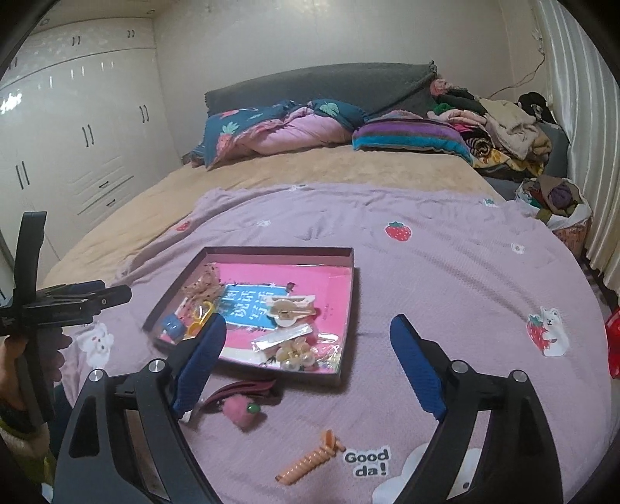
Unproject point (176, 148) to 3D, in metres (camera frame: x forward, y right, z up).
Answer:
(2.469, -1.666, 1.343)

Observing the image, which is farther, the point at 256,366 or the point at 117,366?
the point at 117,366

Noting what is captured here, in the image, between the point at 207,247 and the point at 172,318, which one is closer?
the point at 172,318

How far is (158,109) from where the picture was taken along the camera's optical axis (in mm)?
2041

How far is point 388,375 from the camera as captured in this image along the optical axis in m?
0.24

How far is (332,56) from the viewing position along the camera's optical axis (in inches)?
62.87

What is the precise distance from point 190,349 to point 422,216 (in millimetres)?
549

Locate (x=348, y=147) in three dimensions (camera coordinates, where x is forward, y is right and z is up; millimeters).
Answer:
(1222, 230, 601)

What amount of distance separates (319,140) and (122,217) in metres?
1.17

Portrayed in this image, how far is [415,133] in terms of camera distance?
984mm

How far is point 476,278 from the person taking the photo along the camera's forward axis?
0.33 m

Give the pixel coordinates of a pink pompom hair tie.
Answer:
(244, 413)

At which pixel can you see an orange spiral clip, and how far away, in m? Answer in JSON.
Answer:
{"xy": [310, 458], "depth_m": 0.169}

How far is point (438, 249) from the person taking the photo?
1.335 feet

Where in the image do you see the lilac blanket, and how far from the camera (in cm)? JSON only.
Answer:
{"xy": [446, 279], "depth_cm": 34.2}

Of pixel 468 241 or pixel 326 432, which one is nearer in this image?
pixel 326 432

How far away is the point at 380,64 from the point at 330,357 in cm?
224.4

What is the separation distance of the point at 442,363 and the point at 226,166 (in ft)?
4.83

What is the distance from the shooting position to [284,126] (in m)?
1.25

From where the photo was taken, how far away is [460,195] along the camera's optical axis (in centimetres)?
58.7
